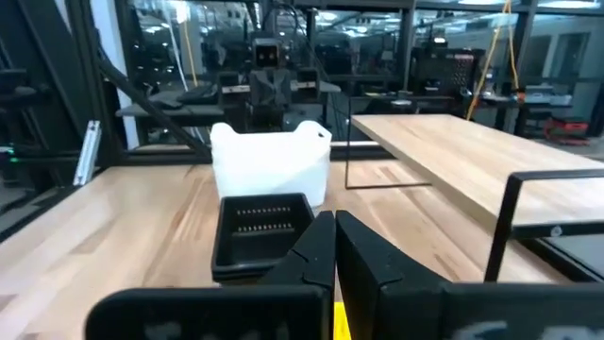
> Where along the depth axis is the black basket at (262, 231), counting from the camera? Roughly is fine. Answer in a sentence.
I'd estimate 429 mm.
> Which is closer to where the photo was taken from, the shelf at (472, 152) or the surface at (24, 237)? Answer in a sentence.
The shelf at (472, 152) is nearer the lens.
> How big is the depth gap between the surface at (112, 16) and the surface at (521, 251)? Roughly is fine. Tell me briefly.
About 2610 mm.
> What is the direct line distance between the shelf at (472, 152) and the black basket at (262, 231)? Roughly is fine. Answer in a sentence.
I'd say 287 mm.
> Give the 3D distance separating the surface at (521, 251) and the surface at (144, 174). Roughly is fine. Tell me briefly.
About 719 mm, straight-line.
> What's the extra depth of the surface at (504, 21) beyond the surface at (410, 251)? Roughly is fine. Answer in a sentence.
Depth difference is 3069 mm.
